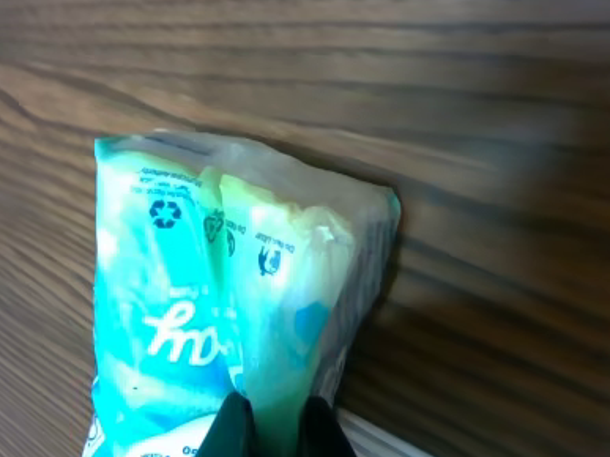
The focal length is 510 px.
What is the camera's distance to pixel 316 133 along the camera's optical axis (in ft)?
0.33

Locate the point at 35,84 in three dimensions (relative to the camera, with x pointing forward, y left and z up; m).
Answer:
(0.142, 0.076, 0.041)

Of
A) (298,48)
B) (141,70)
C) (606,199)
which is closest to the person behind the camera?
(606,199)

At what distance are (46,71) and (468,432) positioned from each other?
13.7 cm

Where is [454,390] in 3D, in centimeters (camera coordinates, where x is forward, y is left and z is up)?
(9.3, -2.7, -2.9)

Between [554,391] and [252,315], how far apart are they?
51 mm

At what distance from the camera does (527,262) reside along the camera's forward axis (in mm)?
84

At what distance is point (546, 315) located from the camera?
0.275 feet

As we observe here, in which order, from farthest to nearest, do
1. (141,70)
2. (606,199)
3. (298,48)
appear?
(141,70) → (298,48) → (606,199)

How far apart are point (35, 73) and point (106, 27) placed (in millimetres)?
32

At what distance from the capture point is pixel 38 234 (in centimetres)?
15.0

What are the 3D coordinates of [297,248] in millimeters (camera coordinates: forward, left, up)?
(73, 1, -3)

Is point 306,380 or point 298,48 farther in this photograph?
point 298,48

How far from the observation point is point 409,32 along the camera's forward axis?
89 mm

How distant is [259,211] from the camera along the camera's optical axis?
0.248ft

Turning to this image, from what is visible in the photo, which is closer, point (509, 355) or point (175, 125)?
point (509, 355)

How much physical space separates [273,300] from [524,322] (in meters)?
0.04

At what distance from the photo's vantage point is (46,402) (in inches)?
6.33

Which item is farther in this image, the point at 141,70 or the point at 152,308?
the point at 141,70

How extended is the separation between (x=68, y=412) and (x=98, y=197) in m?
0.10

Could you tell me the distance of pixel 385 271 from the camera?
0.315ft

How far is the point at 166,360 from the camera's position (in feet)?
0.29

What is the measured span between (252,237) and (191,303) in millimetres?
18
